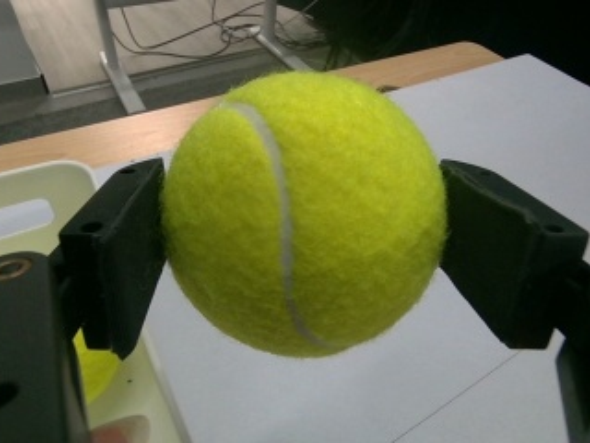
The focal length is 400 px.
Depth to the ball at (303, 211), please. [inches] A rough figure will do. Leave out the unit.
3
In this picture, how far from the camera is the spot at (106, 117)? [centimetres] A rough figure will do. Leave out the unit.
152
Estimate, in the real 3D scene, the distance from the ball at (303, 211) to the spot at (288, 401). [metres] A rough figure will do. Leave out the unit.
0.19
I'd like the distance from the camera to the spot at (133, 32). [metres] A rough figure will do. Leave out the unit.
2.02
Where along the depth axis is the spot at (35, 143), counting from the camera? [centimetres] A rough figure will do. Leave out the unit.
39
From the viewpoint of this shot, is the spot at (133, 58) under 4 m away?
Yep
